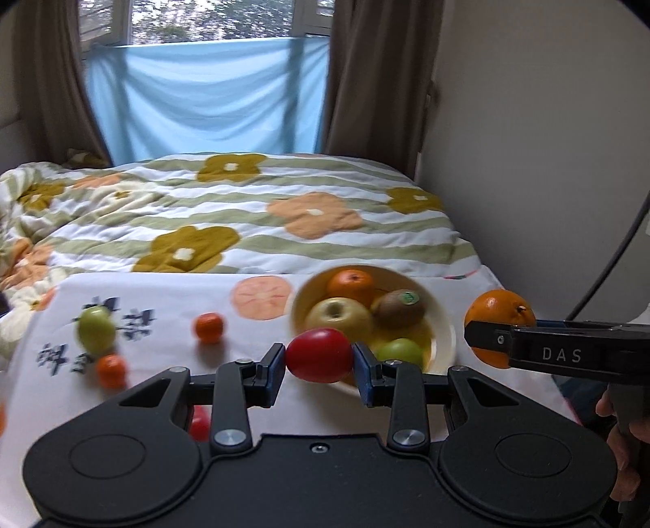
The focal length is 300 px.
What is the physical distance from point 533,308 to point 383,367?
0.937 meters

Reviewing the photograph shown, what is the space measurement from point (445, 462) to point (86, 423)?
0.086 metres

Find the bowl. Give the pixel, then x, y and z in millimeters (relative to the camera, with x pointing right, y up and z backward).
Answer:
[442,325], at (152, -54, -352)

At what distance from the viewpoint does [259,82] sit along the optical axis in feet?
4.185

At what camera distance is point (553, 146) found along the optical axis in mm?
626

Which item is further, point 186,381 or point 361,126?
point 361,126

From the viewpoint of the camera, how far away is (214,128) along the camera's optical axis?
138.1cm

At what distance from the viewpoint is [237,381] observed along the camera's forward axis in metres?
0.091

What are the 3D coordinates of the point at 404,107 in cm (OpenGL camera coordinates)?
(42.3, 86.7, -129.1)

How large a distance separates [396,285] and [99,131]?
1.720 m

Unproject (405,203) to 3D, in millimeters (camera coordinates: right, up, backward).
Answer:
(306, 280, -1030)

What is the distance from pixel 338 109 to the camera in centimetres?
128.8

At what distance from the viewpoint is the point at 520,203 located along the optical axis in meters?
0.813

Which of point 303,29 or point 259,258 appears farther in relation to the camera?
point 303,29

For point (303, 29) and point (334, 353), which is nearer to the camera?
point (334, 353)

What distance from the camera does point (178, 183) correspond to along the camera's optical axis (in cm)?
102.7

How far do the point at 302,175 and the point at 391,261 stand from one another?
21.51 inches

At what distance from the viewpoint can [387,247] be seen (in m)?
0.828
